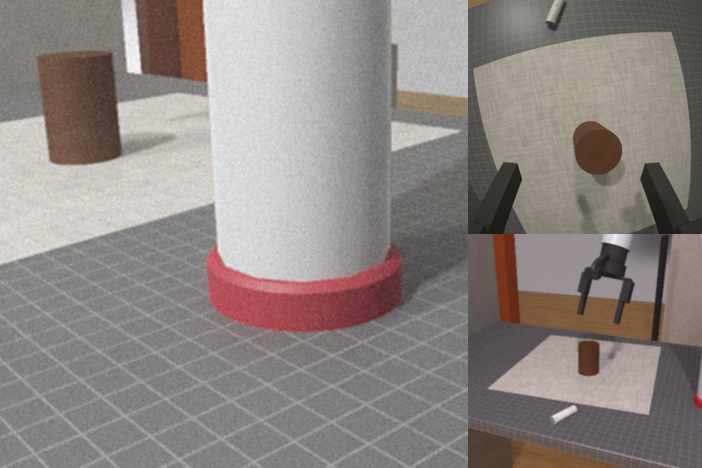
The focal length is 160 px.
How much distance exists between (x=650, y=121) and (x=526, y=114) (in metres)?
0.231

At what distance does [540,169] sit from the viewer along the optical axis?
0.922ft

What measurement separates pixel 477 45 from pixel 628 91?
0.999ft

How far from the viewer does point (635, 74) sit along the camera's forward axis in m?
0.284

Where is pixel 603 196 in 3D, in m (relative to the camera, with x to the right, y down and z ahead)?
(0.037, 0.161, 0.300)

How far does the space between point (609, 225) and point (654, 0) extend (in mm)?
518

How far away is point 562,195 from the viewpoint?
11.44 inches

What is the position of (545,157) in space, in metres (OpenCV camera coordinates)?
(-0.071, 0.072, 0.280)

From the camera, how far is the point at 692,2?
0.284 meters

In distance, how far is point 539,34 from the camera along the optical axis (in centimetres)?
25.8

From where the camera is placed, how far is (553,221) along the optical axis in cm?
29.5

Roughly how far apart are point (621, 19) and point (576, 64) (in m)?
0.131

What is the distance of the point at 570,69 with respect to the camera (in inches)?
10.65

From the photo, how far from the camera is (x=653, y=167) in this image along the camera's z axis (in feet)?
0.354

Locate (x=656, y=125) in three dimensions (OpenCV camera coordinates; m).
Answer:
(0.140, 0.016, 0.297)

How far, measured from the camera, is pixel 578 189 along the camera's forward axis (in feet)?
0.960

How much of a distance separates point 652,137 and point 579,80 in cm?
17.8

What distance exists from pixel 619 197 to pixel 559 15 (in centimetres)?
38.0

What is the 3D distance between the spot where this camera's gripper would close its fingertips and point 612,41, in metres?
0.245
